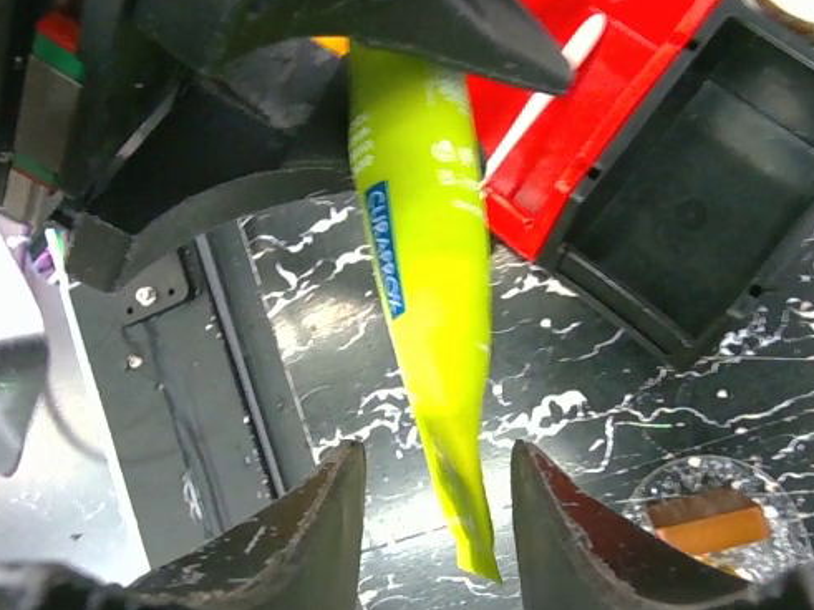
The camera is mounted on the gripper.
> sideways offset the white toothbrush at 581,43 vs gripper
It comes to 92mm to the right.
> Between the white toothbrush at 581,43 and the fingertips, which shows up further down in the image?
The fingertips are further down in the image.
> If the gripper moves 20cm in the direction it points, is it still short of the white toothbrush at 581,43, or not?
yes
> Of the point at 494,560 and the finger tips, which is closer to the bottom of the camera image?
The point at 494,560 is nearer the bottom of the camera image than the finger tips.
